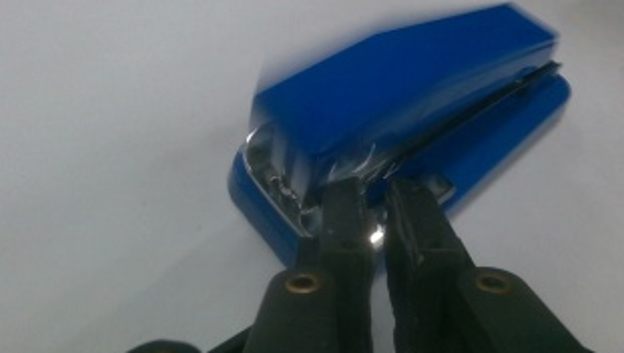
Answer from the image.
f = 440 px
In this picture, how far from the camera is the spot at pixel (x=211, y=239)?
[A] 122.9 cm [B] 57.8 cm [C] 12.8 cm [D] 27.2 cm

C

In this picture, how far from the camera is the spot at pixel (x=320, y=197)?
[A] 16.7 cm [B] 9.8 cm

B

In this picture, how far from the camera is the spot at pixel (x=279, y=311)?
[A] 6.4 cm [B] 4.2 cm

A

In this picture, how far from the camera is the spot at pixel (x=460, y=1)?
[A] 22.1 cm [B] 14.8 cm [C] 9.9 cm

A

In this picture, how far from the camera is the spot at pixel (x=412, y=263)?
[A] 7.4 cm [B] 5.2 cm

A

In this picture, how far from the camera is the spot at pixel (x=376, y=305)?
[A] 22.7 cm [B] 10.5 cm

B

